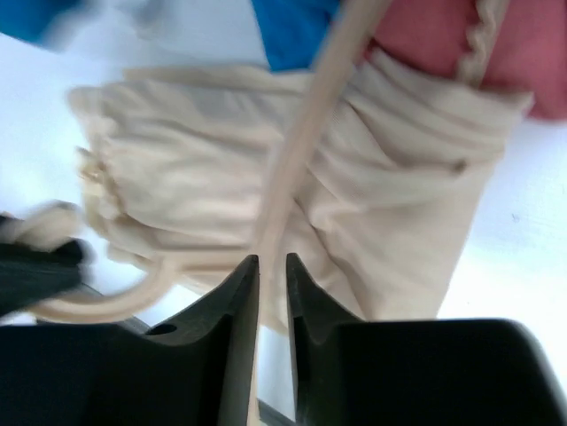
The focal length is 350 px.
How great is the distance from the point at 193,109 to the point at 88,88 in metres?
0.16

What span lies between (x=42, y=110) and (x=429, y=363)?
0.52m

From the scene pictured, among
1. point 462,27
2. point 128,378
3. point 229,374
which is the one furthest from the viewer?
point 462,27

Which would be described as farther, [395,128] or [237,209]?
[237,209]

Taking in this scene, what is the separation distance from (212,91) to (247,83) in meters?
0.03

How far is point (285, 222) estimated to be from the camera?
0.27 metres

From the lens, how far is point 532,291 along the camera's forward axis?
0.693 feet

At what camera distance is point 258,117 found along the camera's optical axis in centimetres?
27.9

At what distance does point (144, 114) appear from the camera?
31.6cm

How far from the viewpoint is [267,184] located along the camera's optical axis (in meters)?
0.27

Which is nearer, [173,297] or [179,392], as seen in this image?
[179,392]

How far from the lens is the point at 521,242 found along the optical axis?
21.0cm

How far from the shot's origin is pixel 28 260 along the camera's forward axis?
13.8 cm

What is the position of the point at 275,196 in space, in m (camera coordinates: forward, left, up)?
(0.265, 0.008, 0.014)

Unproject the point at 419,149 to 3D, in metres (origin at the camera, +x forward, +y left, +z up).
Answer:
(0.216, -0.083, 0.041)

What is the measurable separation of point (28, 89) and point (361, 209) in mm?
449

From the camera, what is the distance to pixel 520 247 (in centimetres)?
21.1
